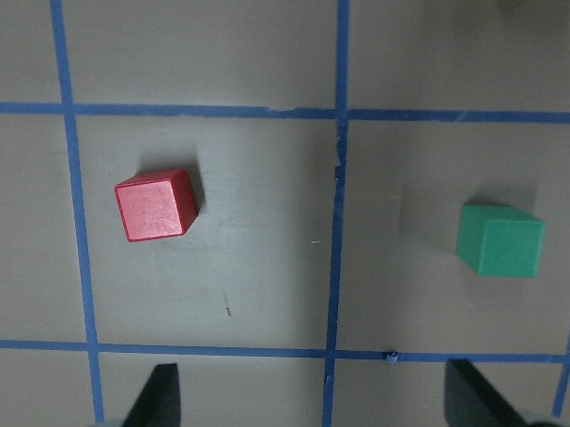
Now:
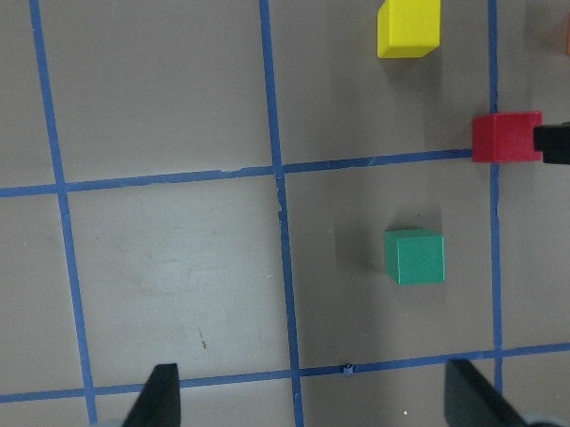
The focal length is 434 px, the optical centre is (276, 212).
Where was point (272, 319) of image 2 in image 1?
[311, 292]
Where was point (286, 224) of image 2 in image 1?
[343, 183]
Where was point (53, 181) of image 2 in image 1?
[58, 99]
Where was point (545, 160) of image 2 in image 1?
out of view
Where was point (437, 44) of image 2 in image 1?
out of view
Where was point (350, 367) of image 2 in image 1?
[395, 355]
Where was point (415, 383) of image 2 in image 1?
hidden
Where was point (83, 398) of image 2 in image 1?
[85, 353]
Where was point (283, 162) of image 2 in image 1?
[348, 106]
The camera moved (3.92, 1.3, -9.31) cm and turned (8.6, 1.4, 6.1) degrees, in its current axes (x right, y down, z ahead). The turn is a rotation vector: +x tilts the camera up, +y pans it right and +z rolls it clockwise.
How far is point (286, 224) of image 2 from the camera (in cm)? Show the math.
Same point in image 1: (343, 183)
Lens distortion: small
Corrected for the turn = (343, 183) rotated by (-8.6, -1.4, -6.1) degrees = (332, 242)
Shift in x = 332 - 286 = 46 px
Pixels from centre = 332 - 276 = 56 px
Depth = (focal length · move right - pixels from centre · move ahead) / shift = (434 · 3.92 - 56 · (-9.31)) / 46 = (1701.28 - (-521.36)) / 46 = 2222.64 / 46 = 48.3 cm
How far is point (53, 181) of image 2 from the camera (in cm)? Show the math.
Same point in image 1: (58, 99)
Lens distortion: small
Corrected for the turn = (58, 99) rotated by (-8.6, -1.4, -6.1) degrees = (43, 189)
Shift in x = 43 - 53 = -10 px
Pixels from centre = 43 - 276 = -233 px
Depth = (focal length · move right - pixels from centre · move ahead) / shift = (434 · 3.92 - (-233) · (-9.31)) / (-10) = (1701.28 - 2169.23) / (-10) = -467.95 / (-10) = 46.8 cm
